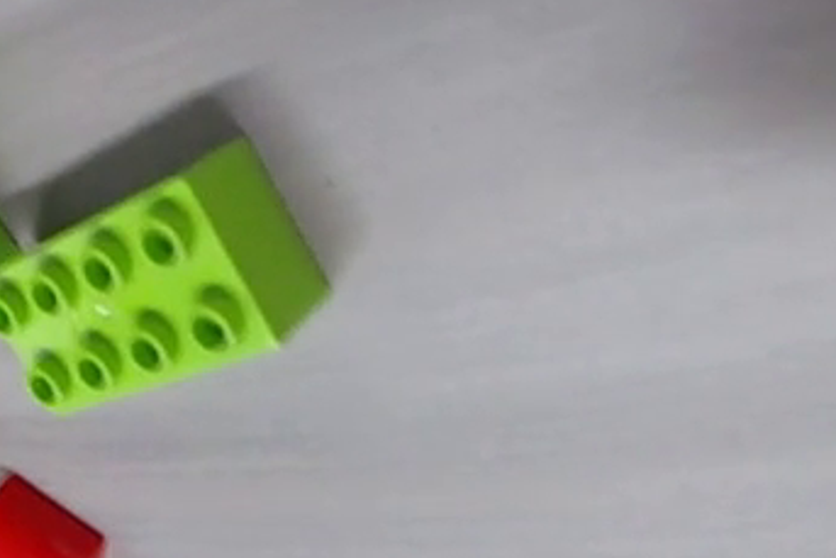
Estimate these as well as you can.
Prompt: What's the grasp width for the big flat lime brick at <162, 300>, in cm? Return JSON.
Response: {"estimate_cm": 3.2}

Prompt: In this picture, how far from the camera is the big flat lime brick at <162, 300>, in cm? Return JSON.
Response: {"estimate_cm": 17.0}

